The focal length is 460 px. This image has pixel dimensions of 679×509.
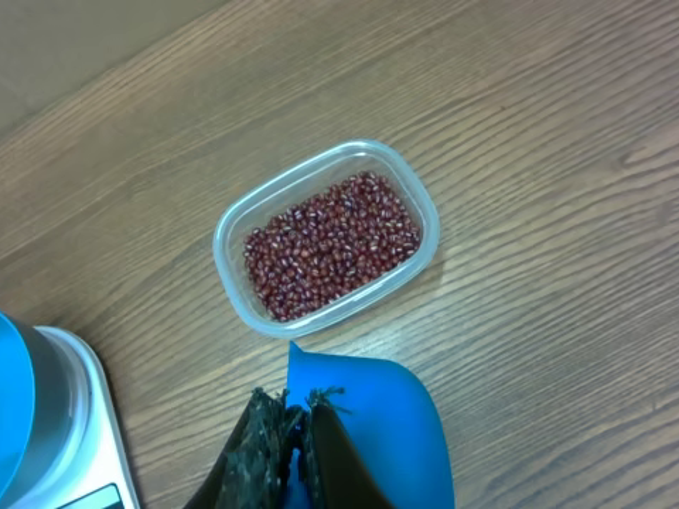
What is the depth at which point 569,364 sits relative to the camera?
354 millimetres

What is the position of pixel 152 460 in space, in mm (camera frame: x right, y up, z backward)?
(-159, -175, -377)

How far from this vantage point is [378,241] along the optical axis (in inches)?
13.87

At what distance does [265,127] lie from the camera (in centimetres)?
45.4

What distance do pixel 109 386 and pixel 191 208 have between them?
18.2 centimetres

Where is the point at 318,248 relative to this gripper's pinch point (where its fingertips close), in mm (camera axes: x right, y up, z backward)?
(-9, 39, -264)

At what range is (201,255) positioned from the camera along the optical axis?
1.392 feet

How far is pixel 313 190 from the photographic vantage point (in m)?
0.373

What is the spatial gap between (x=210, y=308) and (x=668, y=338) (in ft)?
1.179

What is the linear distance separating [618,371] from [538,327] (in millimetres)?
60

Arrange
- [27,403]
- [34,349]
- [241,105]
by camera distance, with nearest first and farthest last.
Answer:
[34,349] < [27,403] < [241,105]

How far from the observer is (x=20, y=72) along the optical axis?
18.39 inches

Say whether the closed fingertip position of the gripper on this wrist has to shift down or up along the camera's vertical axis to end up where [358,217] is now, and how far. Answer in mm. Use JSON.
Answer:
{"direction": "up", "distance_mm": 64}

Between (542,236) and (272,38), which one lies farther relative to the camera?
(272,38)

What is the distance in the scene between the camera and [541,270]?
376 mm

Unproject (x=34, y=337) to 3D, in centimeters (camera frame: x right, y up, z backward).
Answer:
(-23.4, -6.4, -33.2)

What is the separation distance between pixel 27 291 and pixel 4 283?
32 millimetres

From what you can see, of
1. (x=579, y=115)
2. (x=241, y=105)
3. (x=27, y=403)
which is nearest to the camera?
(x=27, y=403)

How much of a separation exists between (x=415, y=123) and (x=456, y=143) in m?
0.042

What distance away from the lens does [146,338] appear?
0.409 meters

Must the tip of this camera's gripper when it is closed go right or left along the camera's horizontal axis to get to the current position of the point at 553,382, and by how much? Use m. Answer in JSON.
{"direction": "right", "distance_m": 0.165}

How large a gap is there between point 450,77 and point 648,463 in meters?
0.345

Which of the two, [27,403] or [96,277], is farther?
[96,277]

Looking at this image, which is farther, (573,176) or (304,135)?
(304,135)

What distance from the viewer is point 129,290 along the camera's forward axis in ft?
1.395

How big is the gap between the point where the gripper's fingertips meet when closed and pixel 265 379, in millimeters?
301

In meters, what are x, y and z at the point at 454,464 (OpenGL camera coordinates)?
(0.084, -0.155, -0.345)
